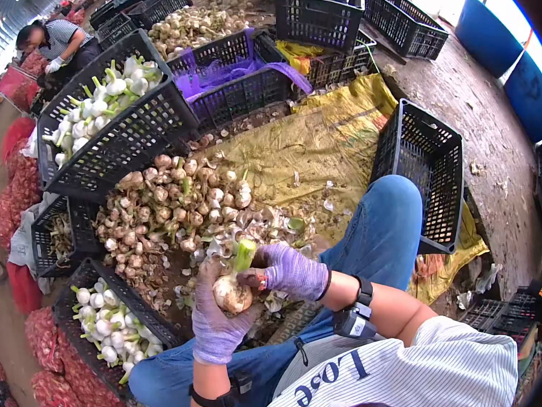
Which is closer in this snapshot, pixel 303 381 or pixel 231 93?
pixel 303 381

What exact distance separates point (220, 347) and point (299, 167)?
0.650m

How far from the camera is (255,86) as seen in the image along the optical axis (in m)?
0.716

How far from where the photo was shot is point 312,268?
28.3 centimetres

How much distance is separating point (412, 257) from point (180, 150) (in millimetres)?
811

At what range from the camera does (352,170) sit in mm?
794

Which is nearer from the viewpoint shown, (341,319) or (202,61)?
(341,319)

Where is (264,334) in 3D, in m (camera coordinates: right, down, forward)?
(-0.010, 0.404, 0.600)

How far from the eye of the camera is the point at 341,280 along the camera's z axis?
0.919ft

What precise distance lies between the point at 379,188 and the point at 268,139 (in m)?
0.518

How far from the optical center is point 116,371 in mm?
468

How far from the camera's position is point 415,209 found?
37.4cm

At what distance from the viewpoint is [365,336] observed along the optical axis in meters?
0.245

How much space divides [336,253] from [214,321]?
0.378m

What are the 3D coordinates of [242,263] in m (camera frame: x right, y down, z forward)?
(-0.038, 0.082, 0.291)

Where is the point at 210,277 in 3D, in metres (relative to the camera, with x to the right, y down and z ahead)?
(-0.080, 0.099, 0.278)

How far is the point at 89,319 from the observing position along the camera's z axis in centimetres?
49.6

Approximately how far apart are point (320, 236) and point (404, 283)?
35.5 centimetres

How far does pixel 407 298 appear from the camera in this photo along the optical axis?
10.76 inches

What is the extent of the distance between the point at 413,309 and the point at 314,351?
193 millimetres
